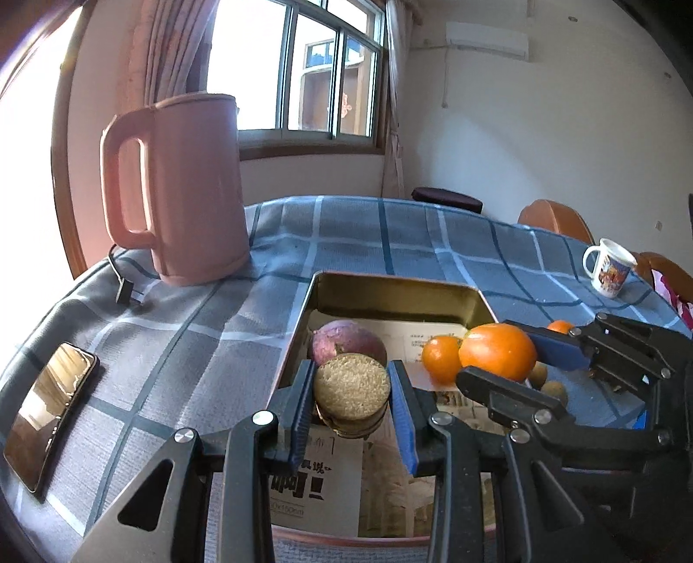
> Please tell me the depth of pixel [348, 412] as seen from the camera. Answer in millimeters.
99 mm
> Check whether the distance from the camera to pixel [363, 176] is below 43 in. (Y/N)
N
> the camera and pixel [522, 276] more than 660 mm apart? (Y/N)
N
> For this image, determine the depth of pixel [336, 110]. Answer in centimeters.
152.3 cm
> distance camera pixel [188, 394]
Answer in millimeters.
154 mm
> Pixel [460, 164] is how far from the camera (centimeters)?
215.8 cm
